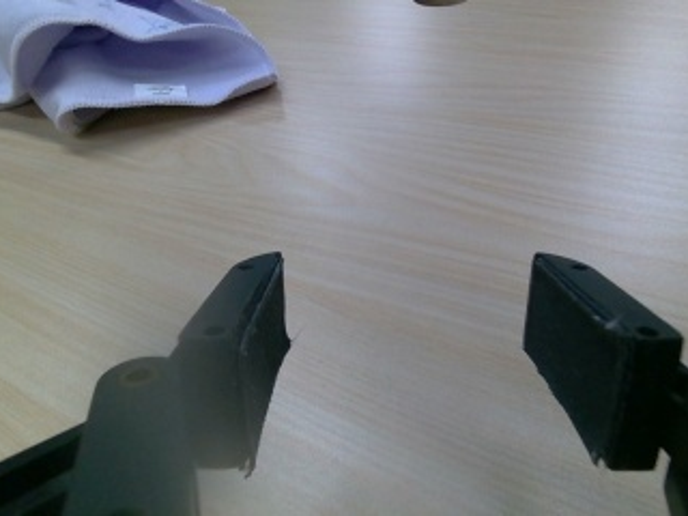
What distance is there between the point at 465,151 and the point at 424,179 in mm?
30

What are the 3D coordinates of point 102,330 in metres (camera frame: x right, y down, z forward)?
(-0.098, 0.029, 0.193)

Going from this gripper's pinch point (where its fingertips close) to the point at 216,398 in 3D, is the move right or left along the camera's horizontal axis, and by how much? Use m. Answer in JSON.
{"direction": "left", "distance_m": 0.033}

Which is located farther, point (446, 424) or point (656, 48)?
point (656, 48)

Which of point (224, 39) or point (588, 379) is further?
point (224, 39)

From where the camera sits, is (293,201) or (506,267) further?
(293,201)

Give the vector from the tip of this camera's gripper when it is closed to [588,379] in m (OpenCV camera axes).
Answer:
(0.026, 0.014, -0.037)

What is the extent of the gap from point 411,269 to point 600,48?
226mm

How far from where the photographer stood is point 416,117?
0.27 meters

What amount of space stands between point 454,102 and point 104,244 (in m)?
0.21

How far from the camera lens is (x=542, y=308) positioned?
88mm

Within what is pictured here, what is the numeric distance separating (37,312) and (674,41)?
39.0cm

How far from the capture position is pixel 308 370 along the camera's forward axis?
166 mm

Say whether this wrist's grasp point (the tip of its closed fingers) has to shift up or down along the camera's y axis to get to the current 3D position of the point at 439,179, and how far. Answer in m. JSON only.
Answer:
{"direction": "up", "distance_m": 0.045}

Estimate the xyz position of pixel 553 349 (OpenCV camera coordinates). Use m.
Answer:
(0.039, 0.017, 0.086)

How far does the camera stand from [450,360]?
0.16 metres

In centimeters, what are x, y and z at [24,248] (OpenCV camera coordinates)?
(-15.8, -0.5, 23.8)

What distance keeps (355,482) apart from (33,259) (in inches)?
7.54

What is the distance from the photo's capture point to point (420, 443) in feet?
0.46

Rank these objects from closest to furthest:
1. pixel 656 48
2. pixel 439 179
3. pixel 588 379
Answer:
pixel 588 379, pixel 439 179, pixel 656 48

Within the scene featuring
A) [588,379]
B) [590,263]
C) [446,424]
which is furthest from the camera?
[590,263]

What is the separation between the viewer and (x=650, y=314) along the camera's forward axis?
0.07m

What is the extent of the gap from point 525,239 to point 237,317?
0.15m

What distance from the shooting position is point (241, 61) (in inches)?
12.26

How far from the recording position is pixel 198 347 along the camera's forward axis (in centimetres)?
7.0

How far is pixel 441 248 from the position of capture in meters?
0.20

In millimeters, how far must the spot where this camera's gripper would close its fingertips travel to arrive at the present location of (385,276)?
80
